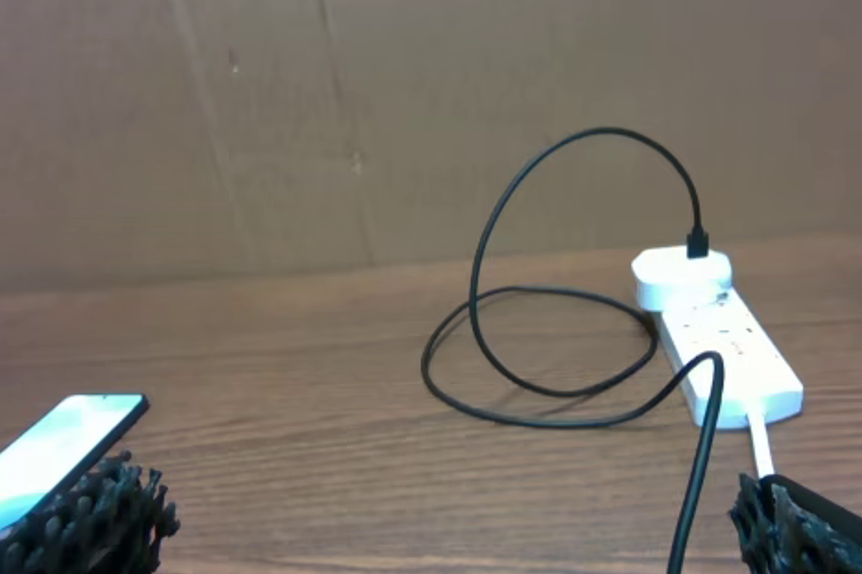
Operator: Depth reading at the phone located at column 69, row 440?
Robot: ~423mm
Operator: Which side of the fingers is the phone on, and how far over?
Robot: 280mm to the left
